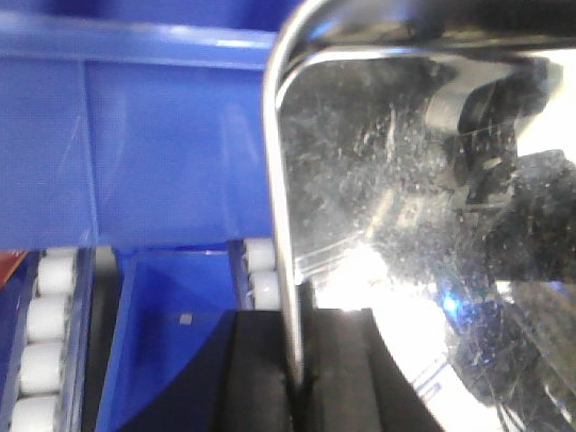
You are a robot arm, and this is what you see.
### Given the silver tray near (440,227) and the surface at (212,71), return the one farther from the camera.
the surface at (212,71)

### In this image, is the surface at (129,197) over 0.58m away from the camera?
no

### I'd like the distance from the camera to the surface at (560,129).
roughly 0.203m

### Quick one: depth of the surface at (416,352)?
roughly 0.194m

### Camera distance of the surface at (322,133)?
roughly 0.170m

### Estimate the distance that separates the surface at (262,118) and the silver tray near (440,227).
roughly 0.091m

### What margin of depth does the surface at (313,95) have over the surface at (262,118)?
roughly 0.041m

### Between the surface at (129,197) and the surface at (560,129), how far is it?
roughly 0.257m

